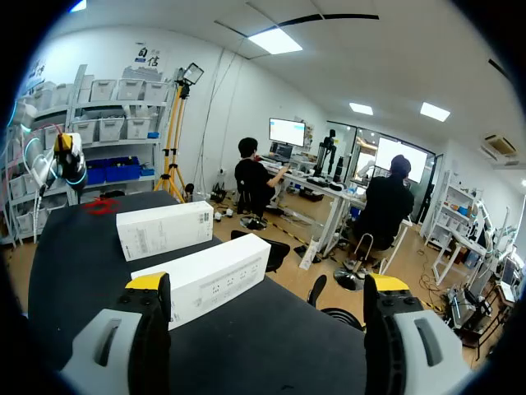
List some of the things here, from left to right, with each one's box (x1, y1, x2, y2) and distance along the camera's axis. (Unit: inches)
white box: [116, 202, 213, 261], 13.4 in
white storage bin: [127, 118, 150, 139], 48.5 in
white box: [132, 234, 270, 330], 9.4 in
white storage bin: [145, 81, 168, 103], 50.4 in
black chair: [231, 230, 291, 272], 32.9 in
computer monitor: [270, 118, 306, 146], 93.9 in
black chair: [307, 275, 363, 331], 28.5 in

